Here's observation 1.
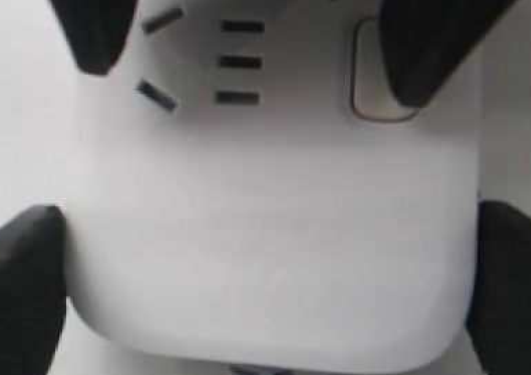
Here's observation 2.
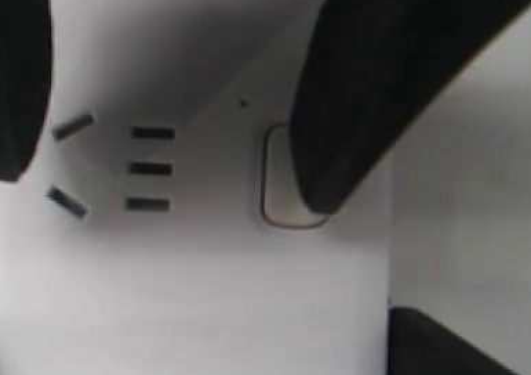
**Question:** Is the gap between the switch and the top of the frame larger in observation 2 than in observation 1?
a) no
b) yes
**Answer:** b

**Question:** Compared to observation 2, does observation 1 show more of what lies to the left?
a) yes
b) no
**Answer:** a

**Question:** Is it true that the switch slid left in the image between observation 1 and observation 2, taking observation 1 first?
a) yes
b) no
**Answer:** a

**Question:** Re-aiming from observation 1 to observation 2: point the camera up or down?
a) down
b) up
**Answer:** b

